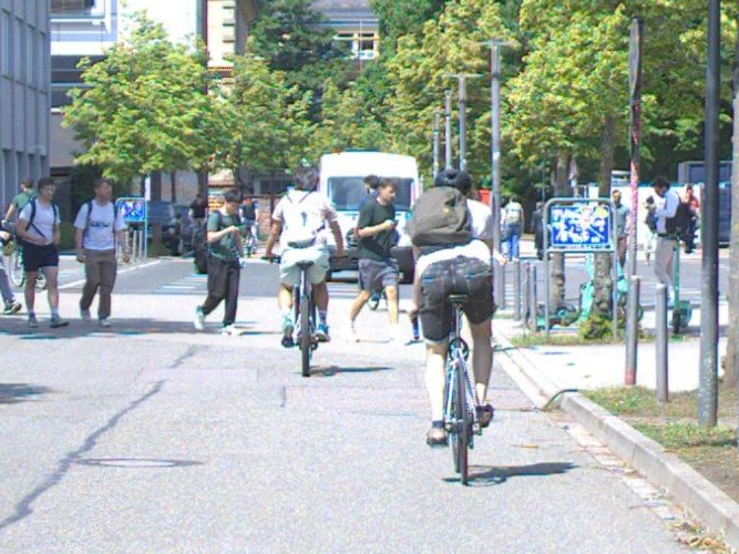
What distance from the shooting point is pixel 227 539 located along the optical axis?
17.1m

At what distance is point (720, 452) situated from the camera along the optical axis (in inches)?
825

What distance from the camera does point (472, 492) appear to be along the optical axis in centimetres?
1995

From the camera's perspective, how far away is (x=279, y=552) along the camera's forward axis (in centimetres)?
1650

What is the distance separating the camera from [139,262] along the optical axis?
45.6 m

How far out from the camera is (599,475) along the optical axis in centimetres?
2104

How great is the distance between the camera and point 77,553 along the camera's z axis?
54.0 ft
